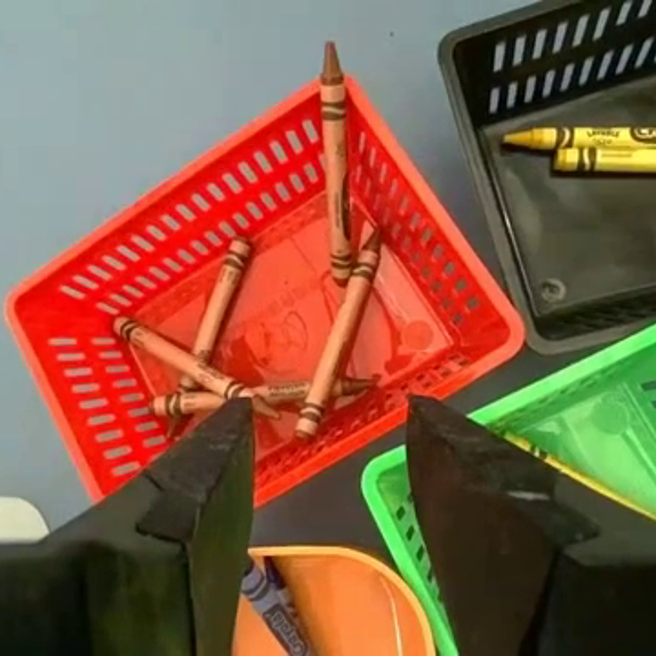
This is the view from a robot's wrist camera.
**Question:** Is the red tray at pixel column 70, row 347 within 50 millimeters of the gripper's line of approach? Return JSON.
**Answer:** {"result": false}

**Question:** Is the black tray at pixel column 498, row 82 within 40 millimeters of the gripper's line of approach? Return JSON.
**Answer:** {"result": false}

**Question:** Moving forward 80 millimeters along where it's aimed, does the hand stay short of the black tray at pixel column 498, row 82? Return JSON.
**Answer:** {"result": true}

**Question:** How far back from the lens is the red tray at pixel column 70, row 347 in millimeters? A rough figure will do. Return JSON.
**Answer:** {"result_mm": 234}

